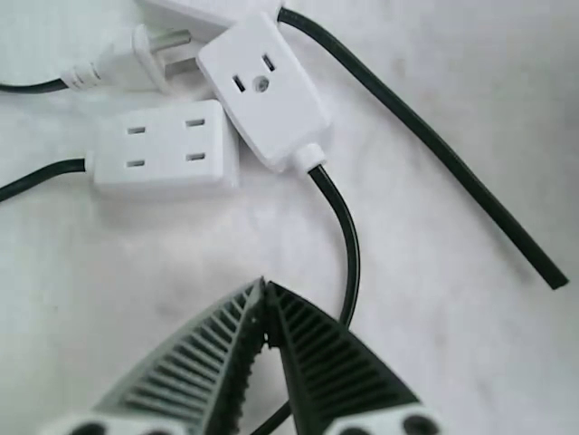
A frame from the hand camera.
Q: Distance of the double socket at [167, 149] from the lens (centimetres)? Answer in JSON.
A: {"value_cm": 13.7}
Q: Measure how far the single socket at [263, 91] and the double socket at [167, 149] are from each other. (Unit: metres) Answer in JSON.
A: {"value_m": 0.038}
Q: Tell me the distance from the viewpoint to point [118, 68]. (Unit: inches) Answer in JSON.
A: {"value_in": 6.6}
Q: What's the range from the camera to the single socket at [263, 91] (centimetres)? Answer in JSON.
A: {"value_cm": 13.7}
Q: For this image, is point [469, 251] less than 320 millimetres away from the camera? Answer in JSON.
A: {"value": true}
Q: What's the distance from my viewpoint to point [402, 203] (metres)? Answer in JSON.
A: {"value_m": 0.141}
